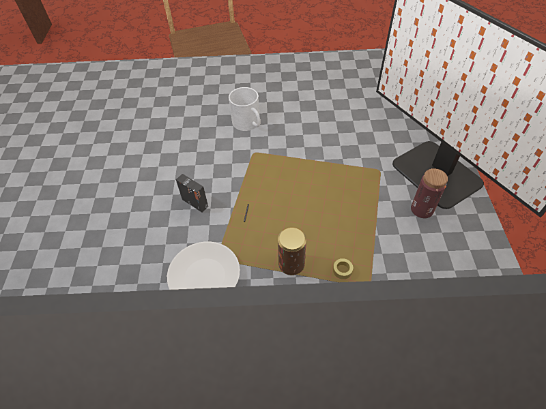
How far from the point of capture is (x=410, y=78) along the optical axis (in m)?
1.136

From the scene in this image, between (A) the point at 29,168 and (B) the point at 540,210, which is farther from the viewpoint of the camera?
(A) the point at 29,168

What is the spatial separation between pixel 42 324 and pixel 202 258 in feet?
2.163

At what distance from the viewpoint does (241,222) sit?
114.3 cm

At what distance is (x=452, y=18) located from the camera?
945mm

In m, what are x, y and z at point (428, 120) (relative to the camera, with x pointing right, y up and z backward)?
(0.426, 0.228, -1.151)

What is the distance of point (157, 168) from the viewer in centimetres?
127.3

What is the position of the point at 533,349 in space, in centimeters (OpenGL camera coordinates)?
(32.7, -18.2, -53.0)

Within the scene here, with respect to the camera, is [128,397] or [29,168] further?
[29,168]

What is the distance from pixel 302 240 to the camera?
3.145 ft

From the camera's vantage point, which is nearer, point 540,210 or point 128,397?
point 128,397

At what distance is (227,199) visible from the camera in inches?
47.02

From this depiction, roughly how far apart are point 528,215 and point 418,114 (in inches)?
58.83

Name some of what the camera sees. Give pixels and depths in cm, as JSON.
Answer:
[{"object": "jar", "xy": [428, 193], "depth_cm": 105.0}, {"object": "mug", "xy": [246, 113], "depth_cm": 130.7}, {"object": "monitor", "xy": [469, 98], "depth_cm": 100.4}]

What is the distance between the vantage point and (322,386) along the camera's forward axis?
25.26 inches

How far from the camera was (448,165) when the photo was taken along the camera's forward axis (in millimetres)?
1179

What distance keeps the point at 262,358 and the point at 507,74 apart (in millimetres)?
785

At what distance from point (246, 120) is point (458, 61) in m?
0.626
